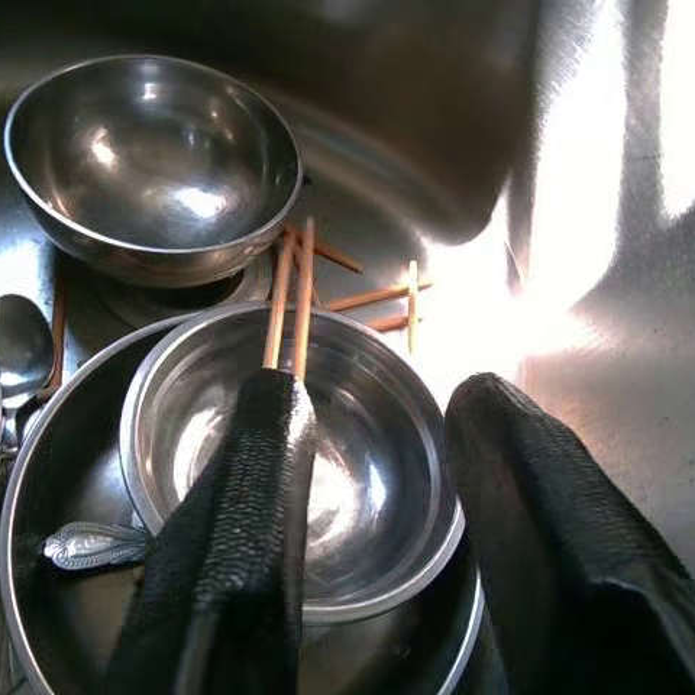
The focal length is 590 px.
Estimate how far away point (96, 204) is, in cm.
31.5
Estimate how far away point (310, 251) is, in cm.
36.1
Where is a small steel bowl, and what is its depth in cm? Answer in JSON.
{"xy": [154, 167], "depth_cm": 33.7}
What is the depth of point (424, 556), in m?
0.230
